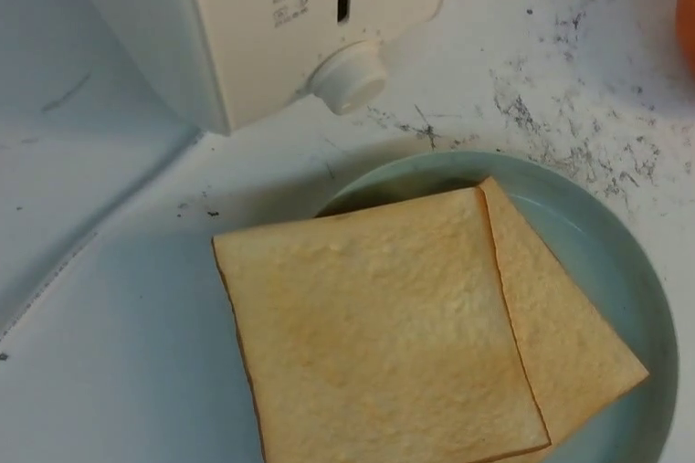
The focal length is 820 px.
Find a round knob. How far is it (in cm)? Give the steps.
Location: (349, 79)
Opposite edges: (319, 98), (379, 59)
Size in the image = √((379 - 319)² + (98 - 59)²) = 72 px
Actual size ≈ 2.9 cm
Depth = focal length × actual size / size in the image = 820 × 2.9 / 72 = 33.0 cm
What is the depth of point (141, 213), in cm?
36.1
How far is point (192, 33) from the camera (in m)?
0.260
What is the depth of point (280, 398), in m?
0.322
